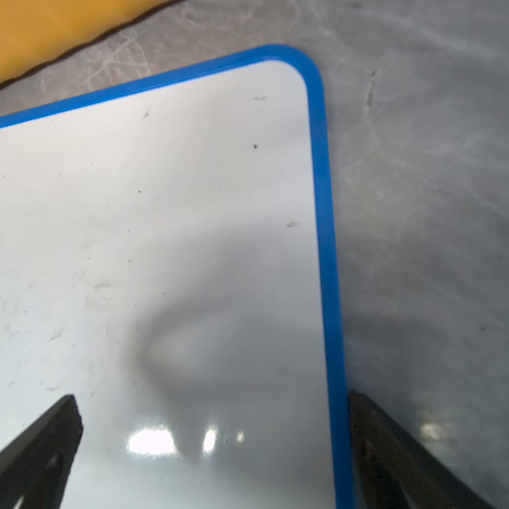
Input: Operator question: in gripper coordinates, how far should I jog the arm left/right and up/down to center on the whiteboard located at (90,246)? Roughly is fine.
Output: Left: 60 mm, up: 29 mm
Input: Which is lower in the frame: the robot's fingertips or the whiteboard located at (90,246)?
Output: The robot's fingertips
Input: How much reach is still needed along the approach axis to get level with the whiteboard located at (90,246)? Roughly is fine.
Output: About 59 mm
